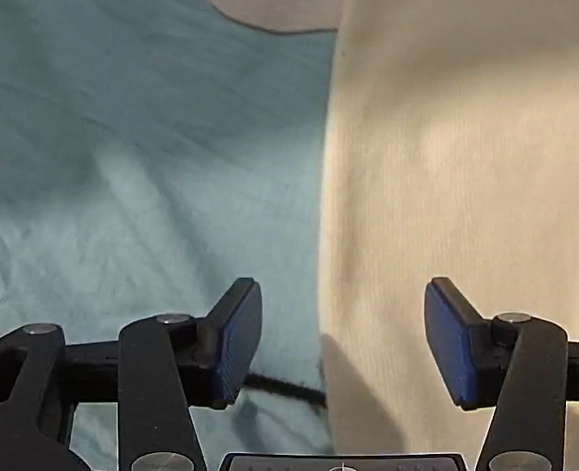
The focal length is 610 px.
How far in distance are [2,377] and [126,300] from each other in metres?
0.110

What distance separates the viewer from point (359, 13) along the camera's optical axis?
25.1 cm

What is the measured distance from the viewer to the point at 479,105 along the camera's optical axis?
0.241m

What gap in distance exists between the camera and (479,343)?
106 millimetres

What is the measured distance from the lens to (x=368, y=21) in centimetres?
25.0

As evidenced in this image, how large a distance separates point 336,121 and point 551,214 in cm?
9.4

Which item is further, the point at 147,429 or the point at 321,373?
the point at 321,373

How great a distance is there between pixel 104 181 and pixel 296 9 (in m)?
0.119

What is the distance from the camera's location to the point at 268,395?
193mm

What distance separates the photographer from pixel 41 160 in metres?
0.222

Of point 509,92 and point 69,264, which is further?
point 509,92

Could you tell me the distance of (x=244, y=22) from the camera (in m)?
0.259

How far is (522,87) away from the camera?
0.248m

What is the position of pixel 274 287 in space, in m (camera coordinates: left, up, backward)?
(0.005, -0.018, -0.208)

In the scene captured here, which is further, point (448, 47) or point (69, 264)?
point (448, 47)

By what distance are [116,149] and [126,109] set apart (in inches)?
0.79

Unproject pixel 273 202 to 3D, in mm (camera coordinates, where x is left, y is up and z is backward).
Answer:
(6, 12, -225)

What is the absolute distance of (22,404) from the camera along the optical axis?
0.076m

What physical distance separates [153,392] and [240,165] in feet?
0.525

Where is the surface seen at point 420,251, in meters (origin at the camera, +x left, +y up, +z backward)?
(-0.047, -0.006, -0.215)

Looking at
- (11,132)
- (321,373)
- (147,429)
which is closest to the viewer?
(147,429)

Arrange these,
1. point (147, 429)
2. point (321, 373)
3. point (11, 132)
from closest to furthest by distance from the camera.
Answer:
1. point (147, 429)
2. point (321, 373)
3. point (11, 132)

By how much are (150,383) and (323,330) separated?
120mm
